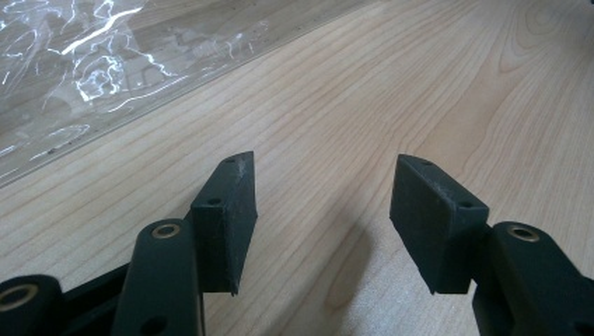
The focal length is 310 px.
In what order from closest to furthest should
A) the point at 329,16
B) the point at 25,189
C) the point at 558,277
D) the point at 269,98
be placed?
the point at 558,277
the point at 25,189
the point at 269,98
the point at 329,16

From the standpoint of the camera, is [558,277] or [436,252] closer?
[558,277]

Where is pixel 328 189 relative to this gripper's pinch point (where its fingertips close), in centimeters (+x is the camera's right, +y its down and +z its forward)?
(0.3, 0.1, 0.7)

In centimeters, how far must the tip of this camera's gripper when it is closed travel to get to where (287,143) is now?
2.7

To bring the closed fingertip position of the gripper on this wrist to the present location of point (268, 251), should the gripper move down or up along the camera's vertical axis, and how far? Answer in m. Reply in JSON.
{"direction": "down", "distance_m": 0.021}

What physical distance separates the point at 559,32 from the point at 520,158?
162 millimetres

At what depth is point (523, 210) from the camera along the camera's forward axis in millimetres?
136

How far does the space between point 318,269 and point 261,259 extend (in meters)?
0.020

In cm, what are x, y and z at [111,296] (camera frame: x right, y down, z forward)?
(-3.7, 2.6, 6.1)

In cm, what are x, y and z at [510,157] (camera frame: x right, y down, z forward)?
(10.8, -0.5, 15.3)

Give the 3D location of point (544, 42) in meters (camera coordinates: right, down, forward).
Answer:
(0.183, -0.093, 0.224)

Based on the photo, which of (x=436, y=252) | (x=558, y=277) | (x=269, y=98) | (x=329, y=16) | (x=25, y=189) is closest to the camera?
(x=558, y=277)

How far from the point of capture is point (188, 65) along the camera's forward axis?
139mm

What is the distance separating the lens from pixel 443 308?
0.106 metres

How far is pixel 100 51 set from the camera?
0.132 m

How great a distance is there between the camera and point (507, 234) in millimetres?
63

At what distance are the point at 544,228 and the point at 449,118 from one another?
0.066 meters

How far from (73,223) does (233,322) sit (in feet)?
0.193

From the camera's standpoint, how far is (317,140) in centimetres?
13.2

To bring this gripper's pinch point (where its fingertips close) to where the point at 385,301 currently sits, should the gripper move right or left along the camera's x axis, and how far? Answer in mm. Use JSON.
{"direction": "right", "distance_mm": 21}

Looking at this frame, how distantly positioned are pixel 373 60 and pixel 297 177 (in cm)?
9.1

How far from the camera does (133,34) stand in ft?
0.463

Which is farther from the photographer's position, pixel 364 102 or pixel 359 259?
pixel 364 102

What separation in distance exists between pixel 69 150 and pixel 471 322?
0.153 m

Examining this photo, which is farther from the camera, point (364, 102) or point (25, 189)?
point (364, 102)

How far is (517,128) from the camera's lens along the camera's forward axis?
0.166 m

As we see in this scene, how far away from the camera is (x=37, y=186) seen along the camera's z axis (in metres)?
0.098
